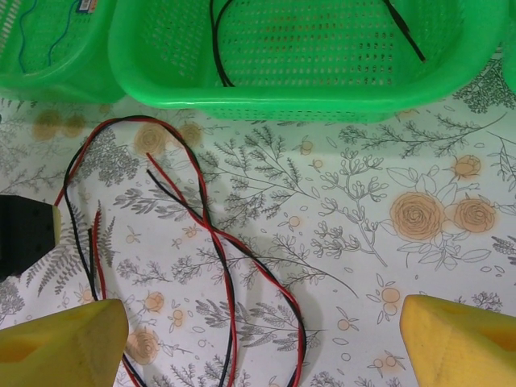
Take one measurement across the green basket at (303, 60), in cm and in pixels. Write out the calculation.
Real span ≈ 24.5 cm
Edges: (110, 61), (486, 61)
Apparent span = 486 − 110 = 376 px
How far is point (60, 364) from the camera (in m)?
0.07
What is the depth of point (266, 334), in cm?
25.3
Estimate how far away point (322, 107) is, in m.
0.19
